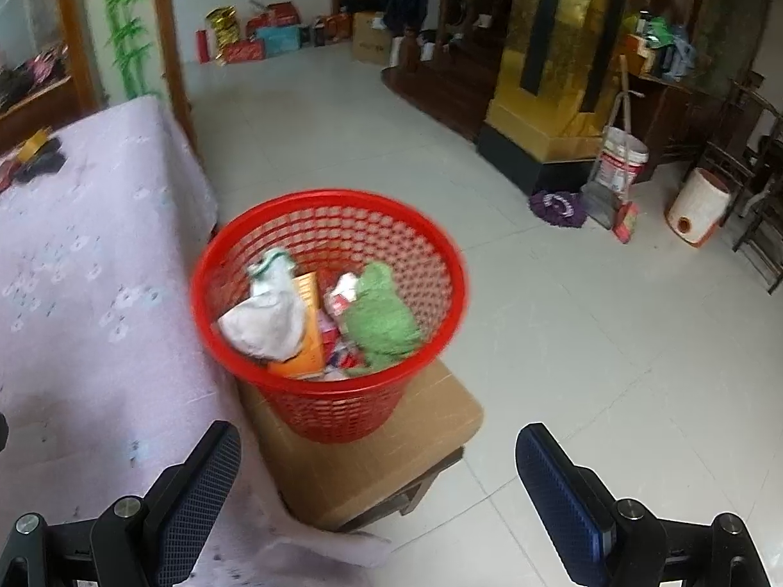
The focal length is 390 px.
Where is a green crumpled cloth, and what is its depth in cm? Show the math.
Position in the image: (381, 321)
Opposite edges: (342, 332), (403, 301)
Size in pixels = sqrt((403 - 342)**2 + (332 - 301)**2) = 68 px
Real size ~ 6.0 cm
Depth = focal length * real size / size in pixels = 390 * 6.0 / 68 = 34.4 cm
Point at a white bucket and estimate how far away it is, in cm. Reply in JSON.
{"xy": [619, 159], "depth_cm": 162.3}
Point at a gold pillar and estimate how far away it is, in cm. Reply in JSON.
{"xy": [558, 36], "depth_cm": 120.4}
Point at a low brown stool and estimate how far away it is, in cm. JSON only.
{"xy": [436, 413], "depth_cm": 41.2}
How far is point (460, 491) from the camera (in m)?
0.933
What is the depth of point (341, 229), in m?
0.371
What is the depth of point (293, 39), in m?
3.267
